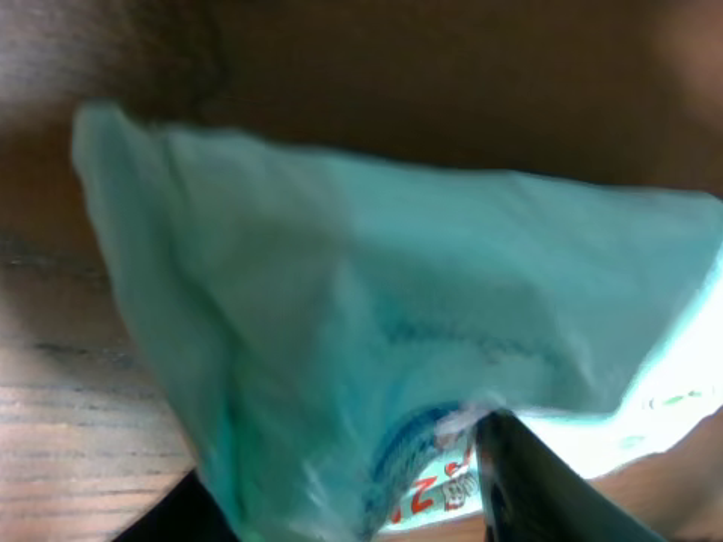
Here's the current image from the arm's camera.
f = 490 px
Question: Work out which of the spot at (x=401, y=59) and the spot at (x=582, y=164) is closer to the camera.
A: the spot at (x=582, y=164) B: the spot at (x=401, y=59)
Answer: B: the spot at (x=401, y=59)

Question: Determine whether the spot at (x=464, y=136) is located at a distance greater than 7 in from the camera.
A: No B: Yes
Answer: A: No

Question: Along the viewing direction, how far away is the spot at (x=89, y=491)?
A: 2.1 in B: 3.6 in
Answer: B: 3.6 in

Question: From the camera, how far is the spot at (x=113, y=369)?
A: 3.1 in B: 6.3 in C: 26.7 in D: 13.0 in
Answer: A: 3.1 in

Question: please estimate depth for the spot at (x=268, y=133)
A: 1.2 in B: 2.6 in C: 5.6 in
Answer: B: 2.6 in

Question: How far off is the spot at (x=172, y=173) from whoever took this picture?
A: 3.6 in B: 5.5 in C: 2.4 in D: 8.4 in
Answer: C: 2.4 in

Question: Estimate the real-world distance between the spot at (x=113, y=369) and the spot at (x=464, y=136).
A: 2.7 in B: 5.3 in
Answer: A: 2.7 in

